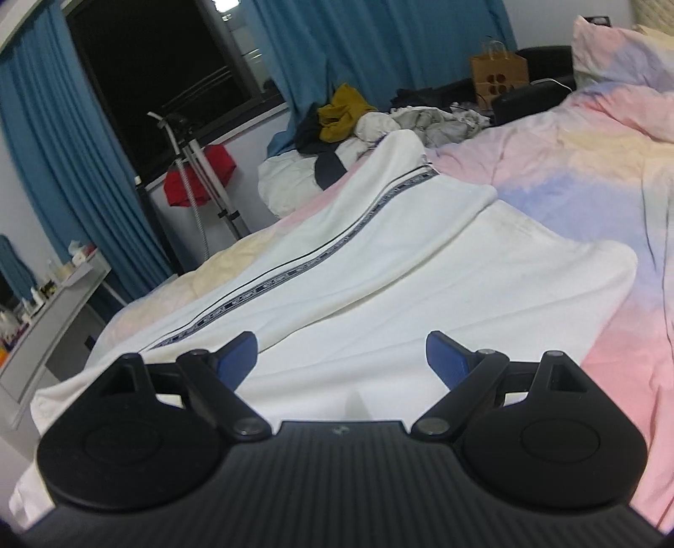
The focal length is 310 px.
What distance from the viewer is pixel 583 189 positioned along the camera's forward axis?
1.211 ft

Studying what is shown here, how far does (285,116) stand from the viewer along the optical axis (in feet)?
5.002

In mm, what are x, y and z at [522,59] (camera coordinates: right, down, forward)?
(891, -1023, 1129)

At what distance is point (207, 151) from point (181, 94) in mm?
485

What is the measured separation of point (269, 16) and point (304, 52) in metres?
0.275

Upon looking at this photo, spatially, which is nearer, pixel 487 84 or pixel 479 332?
pixel 479 332

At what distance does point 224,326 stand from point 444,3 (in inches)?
76.14

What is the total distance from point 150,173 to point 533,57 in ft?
7.341

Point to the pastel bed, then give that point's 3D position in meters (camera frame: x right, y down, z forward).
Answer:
(569, 177), at (0.360, -0.138, 0.393)

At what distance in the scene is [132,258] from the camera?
1.683 metres

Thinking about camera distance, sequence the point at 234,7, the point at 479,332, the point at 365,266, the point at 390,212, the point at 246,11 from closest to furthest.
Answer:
the point at 479,332 → the point at 365,266 → the point at 390,212 → the point at 246,11 → the point at 234,7

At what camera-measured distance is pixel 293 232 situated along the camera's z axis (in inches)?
20.98

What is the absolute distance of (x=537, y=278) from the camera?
0.311 metres

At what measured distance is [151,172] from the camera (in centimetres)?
157.8

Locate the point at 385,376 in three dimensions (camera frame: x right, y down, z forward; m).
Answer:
(0.041, 0.109, 0.290)

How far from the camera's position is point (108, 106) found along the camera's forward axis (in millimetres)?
1346

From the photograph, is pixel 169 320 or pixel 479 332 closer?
pixel 479 332

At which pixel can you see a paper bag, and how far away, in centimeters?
(499, 76), 125.1 centimeters

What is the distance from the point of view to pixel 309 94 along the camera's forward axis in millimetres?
1370
